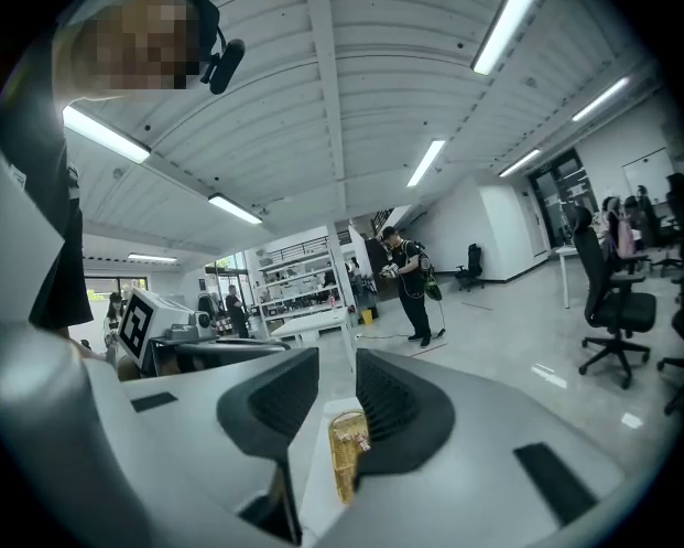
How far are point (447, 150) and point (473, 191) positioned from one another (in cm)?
158.0

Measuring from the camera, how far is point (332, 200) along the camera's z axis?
3.475m

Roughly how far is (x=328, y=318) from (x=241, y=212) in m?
2.049

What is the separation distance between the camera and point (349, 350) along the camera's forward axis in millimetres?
1585

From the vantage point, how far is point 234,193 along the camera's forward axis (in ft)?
7.210

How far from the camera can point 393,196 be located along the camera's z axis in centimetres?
389.6

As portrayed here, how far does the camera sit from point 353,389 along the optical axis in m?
1.503

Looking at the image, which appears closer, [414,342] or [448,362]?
[448,362]

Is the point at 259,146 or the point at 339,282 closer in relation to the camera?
the point at 259,146

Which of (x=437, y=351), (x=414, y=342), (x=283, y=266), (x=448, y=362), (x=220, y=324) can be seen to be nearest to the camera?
(x=448, y=362)

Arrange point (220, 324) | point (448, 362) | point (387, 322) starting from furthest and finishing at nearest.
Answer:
point (220, 324) → point (387, 322) → point (448, 362)

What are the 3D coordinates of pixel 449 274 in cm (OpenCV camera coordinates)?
(340.8, 1.2, 472.5)

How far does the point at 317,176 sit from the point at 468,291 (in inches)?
160.66

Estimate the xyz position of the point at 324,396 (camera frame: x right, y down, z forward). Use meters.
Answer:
(-0.176, 1.262, 1.487)

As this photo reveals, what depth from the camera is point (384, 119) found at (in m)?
1.543

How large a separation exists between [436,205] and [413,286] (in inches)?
155.97

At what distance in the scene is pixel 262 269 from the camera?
12.193 ft

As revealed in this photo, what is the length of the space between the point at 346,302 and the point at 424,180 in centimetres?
331.6

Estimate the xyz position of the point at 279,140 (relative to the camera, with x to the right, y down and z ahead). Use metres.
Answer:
(-0.735, -1.571, 1.558)

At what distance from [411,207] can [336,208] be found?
2.238 m

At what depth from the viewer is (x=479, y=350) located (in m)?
1.405

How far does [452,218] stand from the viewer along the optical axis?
4057 mm

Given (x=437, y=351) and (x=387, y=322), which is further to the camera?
(x=387, y=322)
